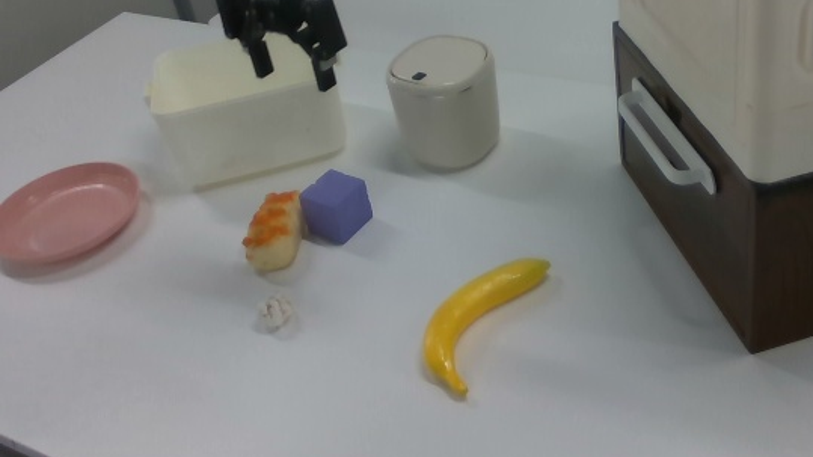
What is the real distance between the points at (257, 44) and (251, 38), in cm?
2.0
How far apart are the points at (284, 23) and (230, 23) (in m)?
0.091
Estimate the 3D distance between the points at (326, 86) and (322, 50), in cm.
4.8
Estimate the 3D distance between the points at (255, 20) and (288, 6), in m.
0.050
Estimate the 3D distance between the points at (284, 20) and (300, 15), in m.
0.020
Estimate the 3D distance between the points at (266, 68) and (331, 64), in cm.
10.2
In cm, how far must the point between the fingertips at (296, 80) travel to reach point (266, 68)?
4.4
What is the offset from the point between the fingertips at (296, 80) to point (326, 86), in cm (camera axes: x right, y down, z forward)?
3.8, 0.8, -3.5
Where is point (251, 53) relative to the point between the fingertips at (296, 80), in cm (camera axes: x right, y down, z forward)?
-4.8, -2.9, 0.1
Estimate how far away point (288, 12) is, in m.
0.902
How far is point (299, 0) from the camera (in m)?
0.895
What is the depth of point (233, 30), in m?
0.966
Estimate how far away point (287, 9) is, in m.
0.901
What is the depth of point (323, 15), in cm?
88.9
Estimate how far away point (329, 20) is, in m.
0.895
